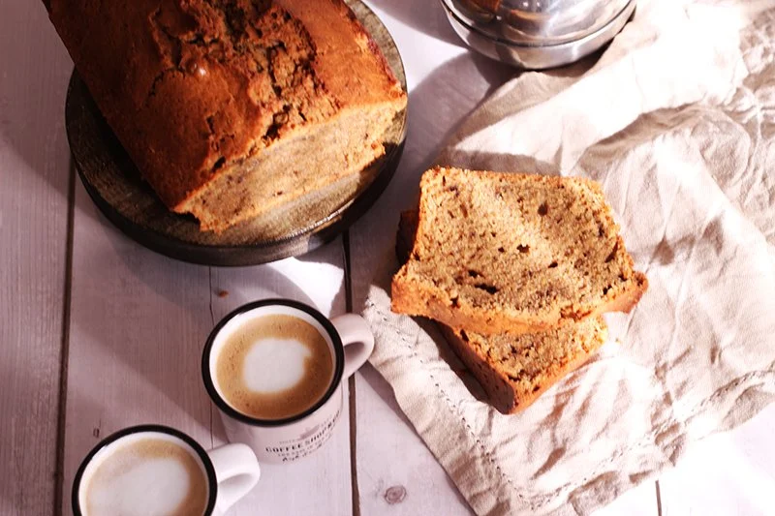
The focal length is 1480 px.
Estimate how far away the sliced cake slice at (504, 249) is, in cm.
76.4
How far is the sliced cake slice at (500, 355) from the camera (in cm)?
75.0
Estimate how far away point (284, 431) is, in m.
0.708
